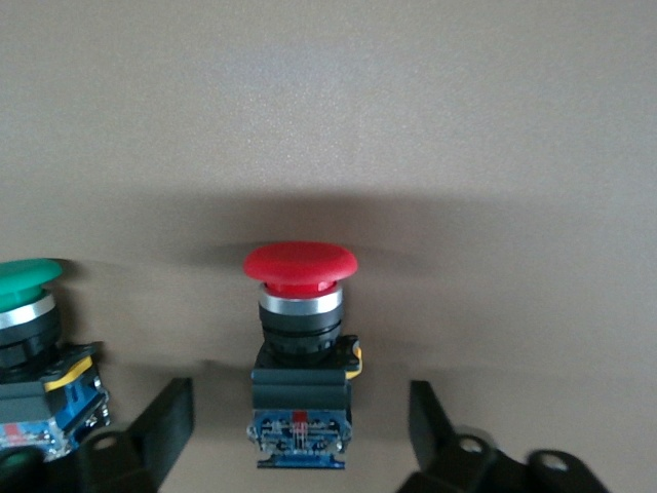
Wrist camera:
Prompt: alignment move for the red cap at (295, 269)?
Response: 0.1 centimetres left; 5.6 centimetres up

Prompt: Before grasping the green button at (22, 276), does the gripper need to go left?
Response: Yes

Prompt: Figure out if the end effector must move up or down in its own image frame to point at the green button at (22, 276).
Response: Up

